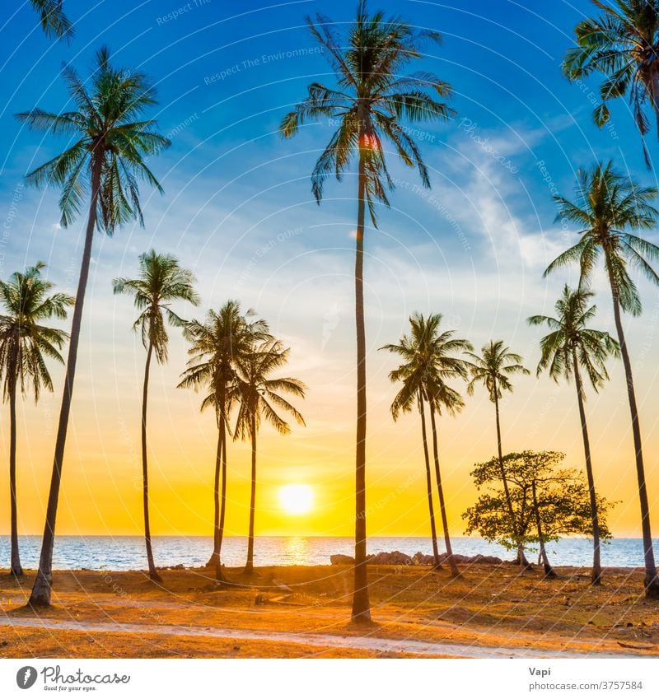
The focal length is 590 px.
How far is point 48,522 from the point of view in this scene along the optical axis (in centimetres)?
1770

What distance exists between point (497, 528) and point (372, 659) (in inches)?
950

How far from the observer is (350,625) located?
613 inches

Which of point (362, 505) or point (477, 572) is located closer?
point (362, 505)

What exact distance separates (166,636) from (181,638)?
15.6 inches

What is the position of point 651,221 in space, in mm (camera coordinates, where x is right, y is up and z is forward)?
(13914, 5523, 25547)

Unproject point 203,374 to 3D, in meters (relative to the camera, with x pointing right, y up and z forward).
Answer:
(-7.03, -1.37, 32.84)

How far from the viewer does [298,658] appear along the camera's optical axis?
11.2 metres

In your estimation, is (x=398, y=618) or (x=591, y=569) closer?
(x=398, y=618)

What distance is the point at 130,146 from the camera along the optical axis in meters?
19.8

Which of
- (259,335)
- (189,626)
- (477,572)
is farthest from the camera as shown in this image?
(477,572)

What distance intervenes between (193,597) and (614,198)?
83.4 ft

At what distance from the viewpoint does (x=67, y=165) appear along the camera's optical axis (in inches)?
778

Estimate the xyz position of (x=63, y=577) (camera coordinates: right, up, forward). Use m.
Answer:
(-14.29, -12.24, 31.67)

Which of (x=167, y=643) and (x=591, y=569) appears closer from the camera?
(x=167, y=643)

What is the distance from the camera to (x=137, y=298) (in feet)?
96.7

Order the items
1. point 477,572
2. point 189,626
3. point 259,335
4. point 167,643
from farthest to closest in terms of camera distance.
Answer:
point 477,572 → point 259,335 → point 189,626 → point 167,643

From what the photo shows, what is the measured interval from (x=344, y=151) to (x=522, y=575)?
3126 cm

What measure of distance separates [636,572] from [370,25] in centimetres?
3806

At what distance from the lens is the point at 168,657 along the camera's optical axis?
11.1m

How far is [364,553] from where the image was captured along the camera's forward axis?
16.6 meters

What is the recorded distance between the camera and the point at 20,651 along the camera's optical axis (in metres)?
11.2

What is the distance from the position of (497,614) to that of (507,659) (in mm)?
11346
